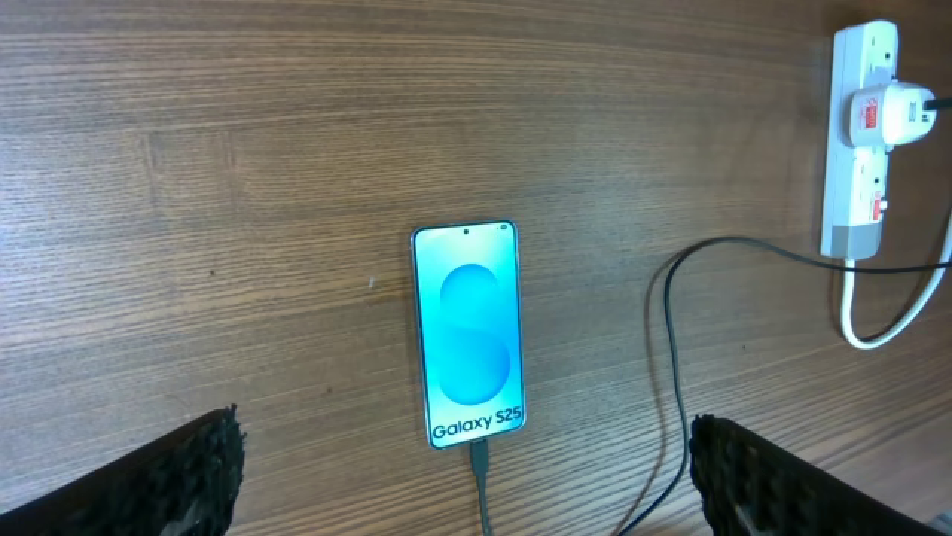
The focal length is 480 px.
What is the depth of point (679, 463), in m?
0.417
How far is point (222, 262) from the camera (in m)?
0.259
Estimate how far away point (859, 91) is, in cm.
41.0
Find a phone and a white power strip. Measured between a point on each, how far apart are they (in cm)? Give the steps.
Phone: at (464, 253), depth ≈ 30.5 cm
White power strip: at (867, 42), depth ≈ 41.1 cm
Gap in the image plane ≈ 39.2 cm
Depth gap = 41.1 - 30.5 = 10.6 cm
Distance = sqrt(gap in the image plane^2 + depth gap^2) = sqrt(39.2^2 + 10.6^2) = 40.6 cm
